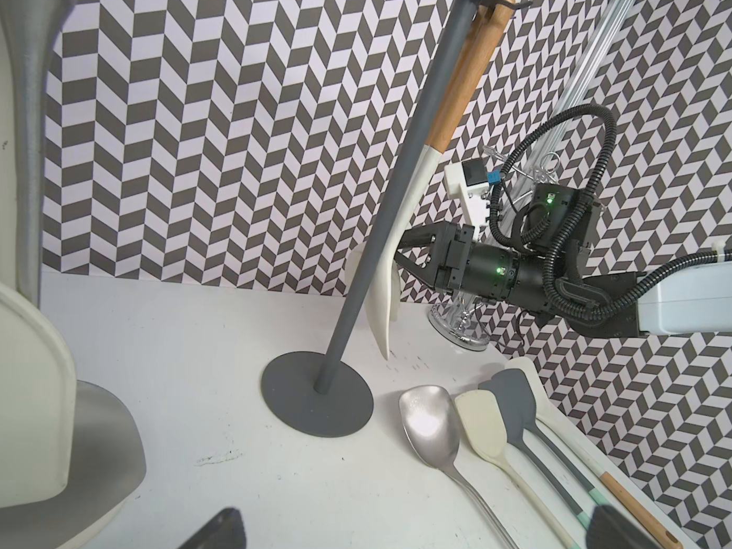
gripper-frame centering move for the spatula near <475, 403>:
right by 0.11 metres / down by 0.24 metres
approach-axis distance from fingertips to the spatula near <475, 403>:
0.33 metres
